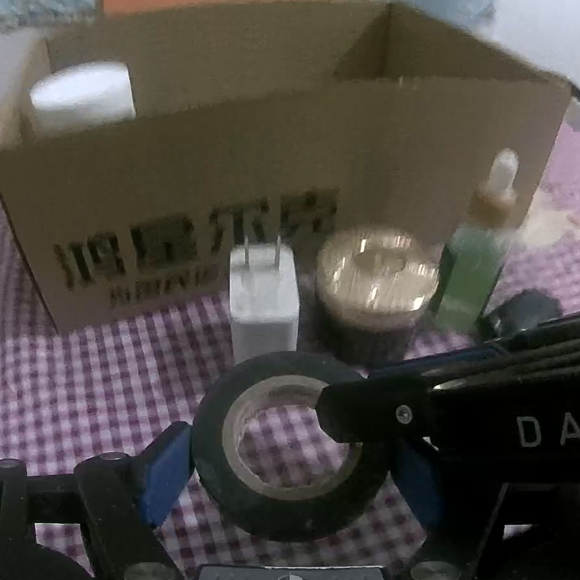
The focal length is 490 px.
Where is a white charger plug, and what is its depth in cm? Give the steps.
Pixel: (262, 302)
Edge pixels: (229, 300), (299, 300)
Size in the image = 299 - 229 = 70 px
Physical size ~ 2.8 cm
Distance = focal length * physical size / size in the image = 490 * 2.8 / 70 = 19.6 cm
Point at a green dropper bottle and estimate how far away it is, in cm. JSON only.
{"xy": [474, 262], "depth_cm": 21.7}
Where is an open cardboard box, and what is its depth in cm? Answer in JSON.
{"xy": [292, 153], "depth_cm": 20.9}
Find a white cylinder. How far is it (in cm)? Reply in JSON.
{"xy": [80, 99], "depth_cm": 19.1}
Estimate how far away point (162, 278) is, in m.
0.235
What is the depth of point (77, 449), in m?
0.194
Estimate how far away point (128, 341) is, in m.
0.236
